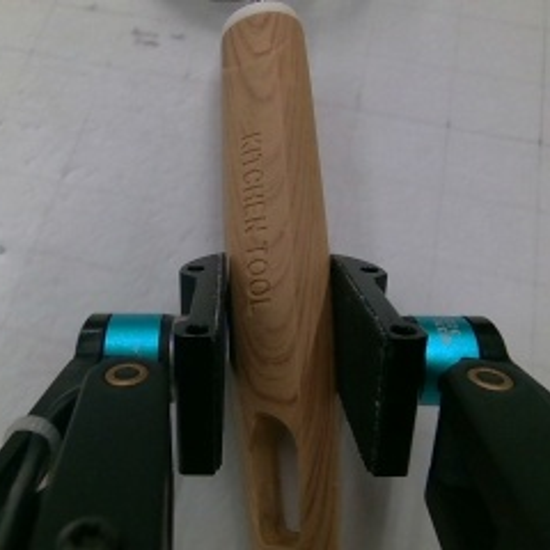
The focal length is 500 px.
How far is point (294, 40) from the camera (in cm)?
10.6
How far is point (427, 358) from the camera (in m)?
0.074
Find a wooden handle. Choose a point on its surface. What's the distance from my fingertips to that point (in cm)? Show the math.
Where the fingertips would meet: at (274, 308), depth: about 11.4 cm
Wooden handle: at (276, 246), depth: about 9.0 cm
Ahead = object depth - fingertip depth = 9.0 - 11.4 = -2.4 cm
Right of the fingertips: about -0.2 cm
Down from the fingertips: about -1.3 cm
Total distance = sqrt(ahead^2 + right^2 + down^2) = sqrt((-2.4)^2 + (-0.2)^2 + (-1.3)^2) = 2.7 cm
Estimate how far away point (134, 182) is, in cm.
13.0
